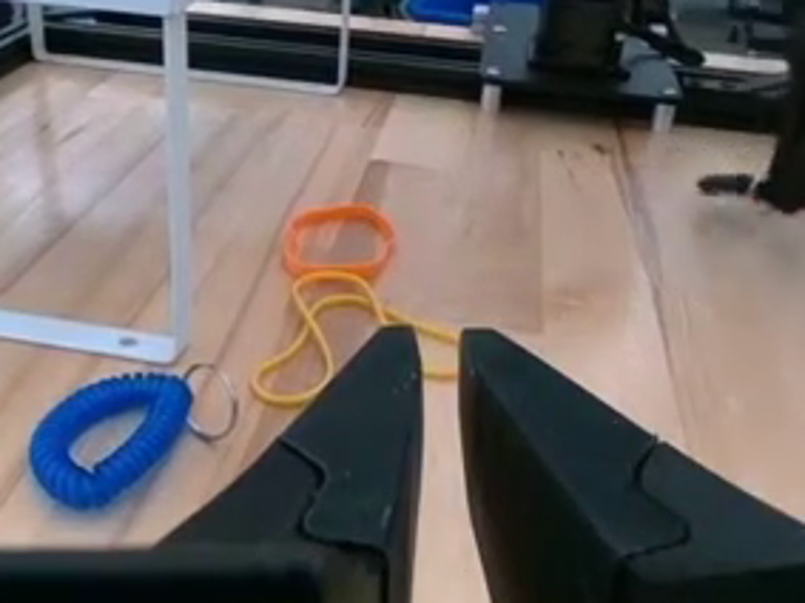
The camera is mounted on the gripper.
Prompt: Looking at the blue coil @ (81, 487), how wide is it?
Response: ~53 millimetres.

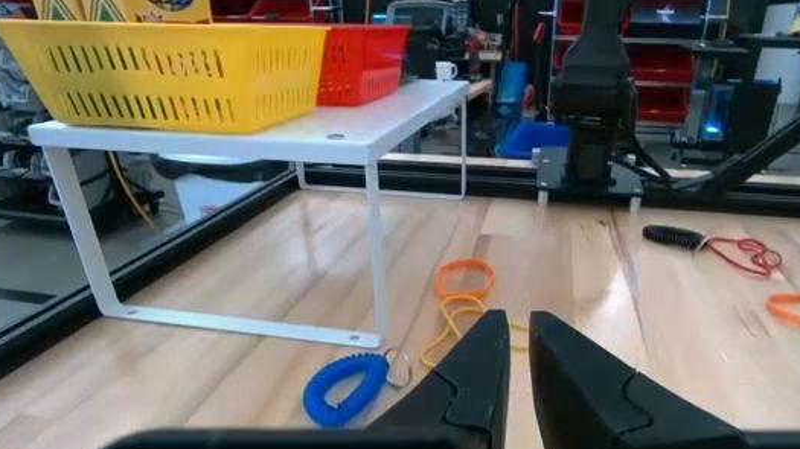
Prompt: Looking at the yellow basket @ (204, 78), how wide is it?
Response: ~58 millimetres.

